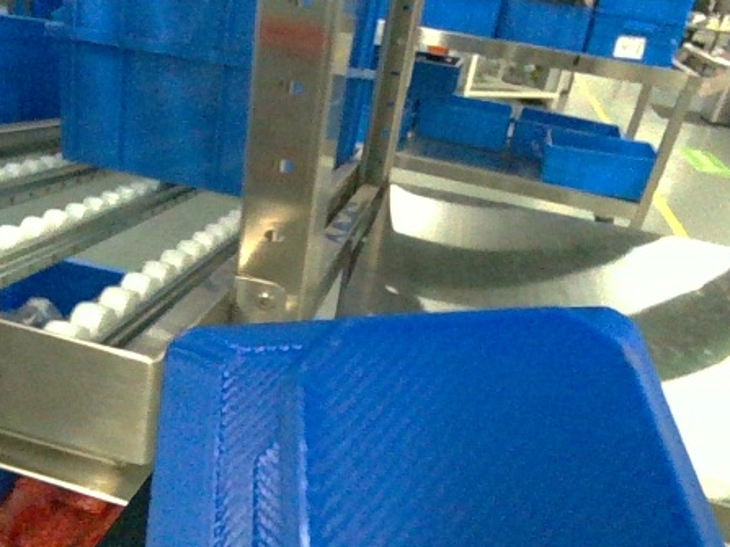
lens-to-spot at (x=128, y=309) distance: 0.479 metres
Distance (the spot at (x=219, y=144), the steel rack at (x=298, y=103)): 0.424 metres
range to the steel rack at (x=298, y=103): 0.406 metres
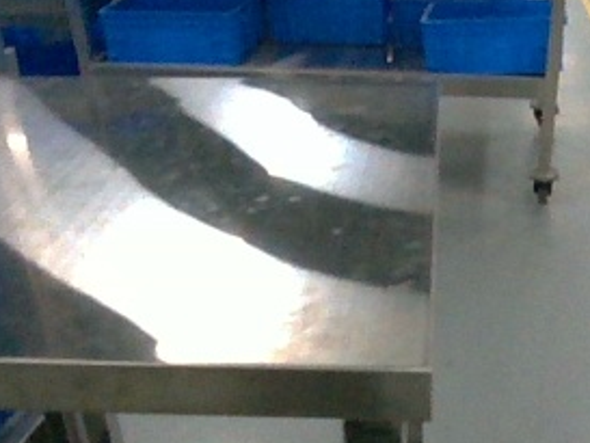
lens-to-steel table at (x=96, y=258) distance: 0.663 metres
Distance (the spot at (x=225, y=344), the steel table at (x=96, y=258)): 0.172 metres
range to the spot at (x=266, y=374): 0.507 metres
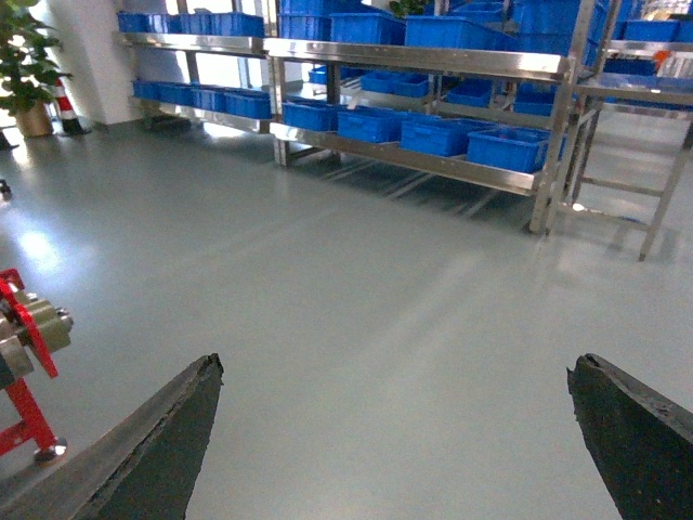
lens-to-spot at (x=648, y=473) distance: 0.080 metres
Distance (the bins at (x=514, y=148), the spot at (x=173, y=413)): 2.350 metres
range to the bins at (x=514, y=148): 2.180 metres
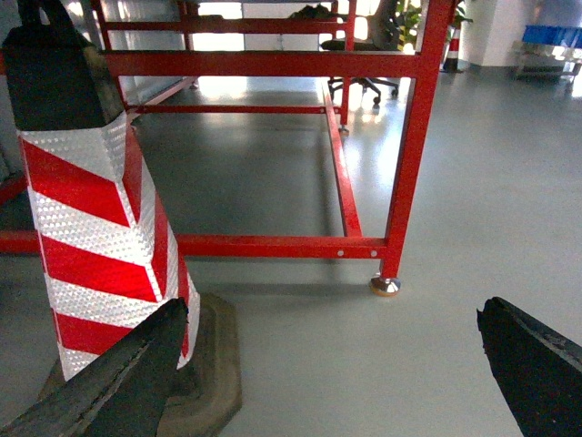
lens-to-spot at (x=83, y=261) distance: 0.517 metres
Distance (the spot at (x=201, y=414), the spot at (x=52, y=77)): 0.560 metres
range to the spot at (x=77, y=360): 0.579 metres
